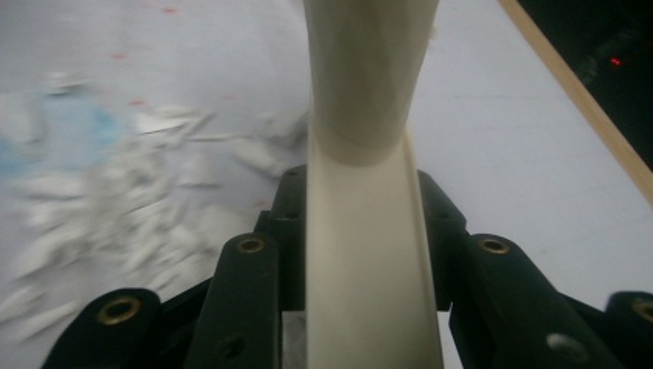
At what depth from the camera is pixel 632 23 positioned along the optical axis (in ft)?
4.236

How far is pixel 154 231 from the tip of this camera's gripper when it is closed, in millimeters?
75

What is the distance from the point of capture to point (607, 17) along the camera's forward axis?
4.218 feet

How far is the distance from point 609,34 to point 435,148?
64.78 inches

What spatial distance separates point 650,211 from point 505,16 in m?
0.229

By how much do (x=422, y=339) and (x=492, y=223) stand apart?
0.151 metres

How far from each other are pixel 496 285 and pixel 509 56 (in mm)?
317

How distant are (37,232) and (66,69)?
0.251ft

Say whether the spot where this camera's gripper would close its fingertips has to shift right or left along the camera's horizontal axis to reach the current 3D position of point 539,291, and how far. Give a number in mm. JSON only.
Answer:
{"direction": "right", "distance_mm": 29}

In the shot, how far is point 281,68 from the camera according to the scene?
0.194 metres

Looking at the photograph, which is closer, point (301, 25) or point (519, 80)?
point (301, 25)

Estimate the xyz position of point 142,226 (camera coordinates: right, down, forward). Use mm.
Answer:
(-69, 16, 125)

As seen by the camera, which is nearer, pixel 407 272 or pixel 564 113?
pixel 407 272

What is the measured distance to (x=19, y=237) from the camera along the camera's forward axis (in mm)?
111

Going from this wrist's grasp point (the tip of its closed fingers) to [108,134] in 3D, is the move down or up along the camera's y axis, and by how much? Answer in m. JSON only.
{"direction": "up", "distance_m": 0.027}

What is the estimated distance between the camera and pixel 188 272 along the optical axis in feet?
0.401

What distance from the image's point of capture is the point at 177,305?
0.065 metres

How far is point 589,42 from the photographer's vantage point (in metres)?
1.357

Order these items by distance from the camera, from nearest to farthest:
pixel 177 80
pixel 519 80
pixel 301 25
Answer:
1. pixel 177 80
2. pixel 301 25
3. pixel 519 80

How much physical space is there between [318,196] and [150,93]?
0.381 ft

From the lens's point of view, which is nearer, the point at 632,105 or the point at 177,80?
the point at 177,80

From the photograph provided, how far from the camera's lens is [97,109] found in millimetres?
143

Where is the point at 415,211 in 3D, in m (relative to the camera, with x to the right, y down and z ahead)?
(0.022, 0.007, 0.083)

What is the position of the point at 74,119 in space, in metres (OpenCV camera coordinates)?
(-0.104, -0.027, 0.137)

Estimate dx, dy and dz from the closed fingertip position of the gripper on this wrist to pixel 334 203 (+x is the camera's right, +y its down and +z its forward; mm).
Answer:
(-7, -2, -28)

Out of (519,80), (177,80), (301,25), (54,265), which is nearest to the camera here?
(54,265)

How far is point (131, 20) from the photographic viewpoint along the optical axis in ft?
0.564
